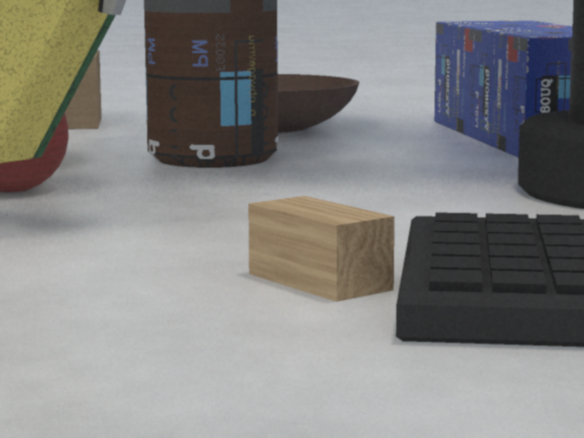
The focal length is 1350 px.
Input: the block at [321, 247] further from lens than the box at [499, 77]
Output: No
Input: From where the camera sits, does the spot at [525, 80] lie nearer than the spot at [429, 119]?
Output: Yes
Input: Depth reading at the spot at [531, 127]? Tell me briefly.
Output: Estimated at 0.636 meters.
Input: From this vantage point, how far off is the spot at [6, 301]? Answer in a sentence.
Output: The depth is 0.453 meters.
Input: Please give distance of the block at [321, 247] from the box at [499, 77]. Tell me briefly.
Output: roughly 0.364 meters
